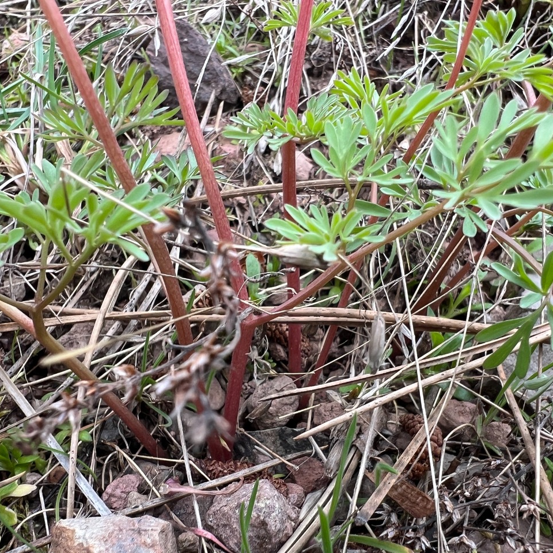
Q1. From where this photo was taken, how far away is the dry grass blade at [49, 438] in m?
A1. About 0.151 m.

Q2. From where this photo was taken, how far away is the spot at pixel [427, 102] in m?
A2. About 0.115 m.

Q3. From where this photo was taken, how far away is the dried seed head at [377, 342] in m?
A3. About 0.129 m.

Q4. From where this photo was taken, how far away is the small rock at [194, 69] in m?
A4. About 0.228 m.

Q5. From where this photo was taken, how far away is the reddish plant stem at [107, 397] in m?
A5. About 0.135 m.

Q6. From where this photo was taken, how far away is the spot at pixel [296, 461] in m?
A6. About 0.157 m.

